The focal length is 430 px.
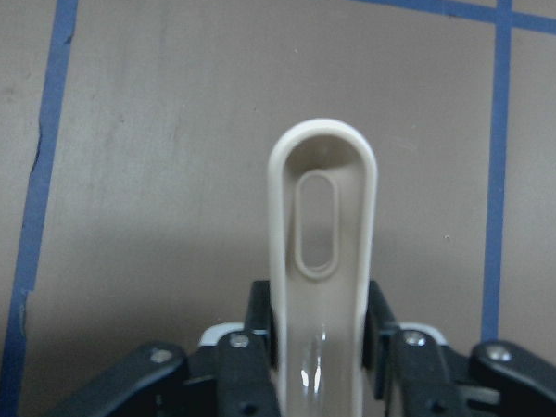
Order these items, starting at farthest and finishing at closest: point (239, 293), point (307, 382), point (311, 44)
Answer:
point (311, 44)
point (239, 293)
point (307, 382)

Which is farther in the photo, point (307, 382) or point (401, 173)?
point (401, 173)

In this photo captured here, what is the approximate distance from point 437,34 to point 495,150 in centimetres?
7.3

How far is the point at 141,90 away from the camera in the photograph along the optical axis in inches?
8.76

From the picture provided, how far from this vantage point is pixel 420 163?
0.231 metres

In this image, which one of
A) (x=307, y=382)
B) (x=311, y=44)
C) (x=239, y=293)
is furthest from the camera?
(x=311, y=44)

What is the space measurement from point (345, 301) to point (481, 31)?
0.618 feet

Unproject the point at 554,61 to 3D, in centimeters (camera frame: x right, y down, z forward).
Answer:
(16.1, -8.5, 24.6)

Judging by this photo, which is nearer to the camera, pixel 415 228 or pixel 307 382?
pixel 307 382

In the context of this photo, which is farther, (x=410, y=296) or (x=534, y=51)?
(x=534, y=51)

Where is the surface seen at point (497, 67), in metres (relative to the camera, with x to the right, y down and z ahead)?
(0.125, -0.081, 0.242)

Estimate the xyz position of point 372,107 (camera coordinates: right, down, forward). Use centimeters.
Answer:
(5.2, -5.5, 23.3)

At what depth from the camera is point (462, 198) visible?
0.755ft

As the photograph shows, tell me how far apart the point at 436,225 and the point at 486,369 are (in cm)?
13.4

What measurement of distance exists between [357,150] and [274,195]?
30mm

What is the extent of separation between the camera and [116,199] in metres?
0.215

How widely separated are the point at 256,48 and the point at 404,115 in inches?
3.47

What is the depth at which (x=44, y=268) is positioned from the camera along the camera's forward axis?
0.207 metres

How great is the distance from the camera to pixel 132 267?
0.211 meters

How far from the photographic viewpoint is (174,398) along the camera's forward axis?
0.330ft

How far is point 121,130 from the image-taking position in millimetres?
219

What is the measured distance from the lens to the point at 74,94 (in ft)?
0.721

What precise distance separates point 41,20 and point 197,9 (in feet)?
0.266
